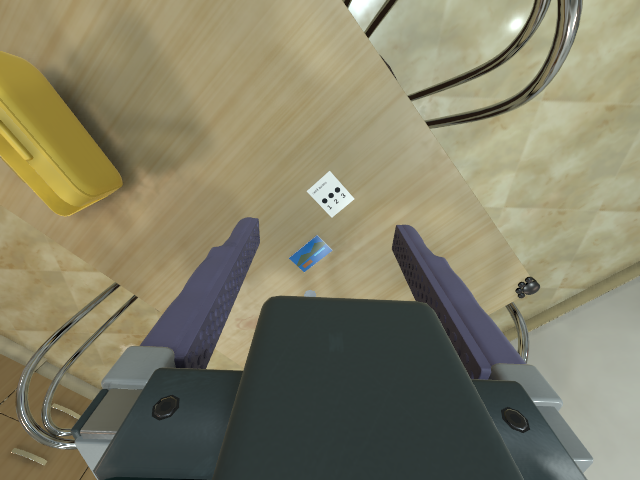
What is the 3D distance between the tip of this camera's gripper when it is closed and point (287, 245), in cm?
43.4

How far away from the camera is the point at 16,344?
177.7cm

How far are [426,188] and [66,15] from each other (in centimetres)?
64.8

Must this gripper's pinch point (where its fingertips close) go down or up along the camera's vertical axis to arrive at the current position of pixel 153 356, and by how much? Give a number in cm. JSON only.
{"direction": "down", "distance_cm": 3.4}

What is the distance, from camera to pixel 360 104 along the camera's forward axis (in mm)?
472

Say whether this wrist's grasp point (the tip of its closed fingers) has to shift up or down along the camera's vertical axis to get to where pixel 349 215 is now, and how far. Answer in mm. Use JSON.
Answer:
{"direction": "up", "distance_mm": 46}

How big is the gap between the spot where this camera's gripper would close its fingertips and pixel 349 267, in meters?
0.460

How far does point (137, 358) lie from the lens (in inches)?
2.78

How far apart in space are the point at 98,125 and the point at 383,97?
0.501m

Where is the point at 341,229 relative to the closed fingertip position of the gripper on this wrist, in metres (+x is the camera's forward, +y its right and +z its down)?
(0.409, 0.041, -0.018)

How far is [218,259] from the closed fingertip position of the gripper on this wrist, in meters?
0.070

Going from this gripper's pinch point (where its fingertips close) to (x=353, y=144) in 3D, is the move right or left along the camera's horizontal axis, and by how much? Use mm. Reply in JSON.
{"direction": "right", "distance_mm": 56}

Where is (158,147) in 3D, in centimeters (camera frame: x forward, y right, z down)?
(50.7, -29.5, -16.9)

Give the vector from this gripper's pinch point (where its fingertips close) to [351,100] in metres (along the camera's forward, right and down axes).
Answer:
(0.301, 0.049, -0.232)

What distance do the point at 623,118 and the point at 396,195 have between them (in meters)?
1.343

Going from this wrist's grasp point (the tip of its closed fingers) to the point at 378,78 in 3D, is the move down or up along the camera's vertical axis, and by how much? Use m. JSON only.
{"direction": "up", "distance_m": 0.261}

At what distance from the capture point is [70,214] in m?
0.522

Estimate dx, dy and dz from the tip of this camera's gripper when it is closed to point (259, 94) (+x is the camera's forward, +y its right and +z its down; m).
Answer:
(0.298, -0.106, -0.241)

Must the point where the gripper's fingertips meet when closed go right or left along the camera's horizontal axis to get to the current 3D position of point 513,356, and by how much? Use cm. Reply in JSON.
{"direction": "right", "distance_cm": 5.2}

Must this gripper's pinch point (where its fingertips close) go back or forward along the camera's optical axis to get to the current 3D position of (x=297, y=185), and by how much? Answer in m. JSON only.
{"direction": "forward", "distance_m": 0.368}
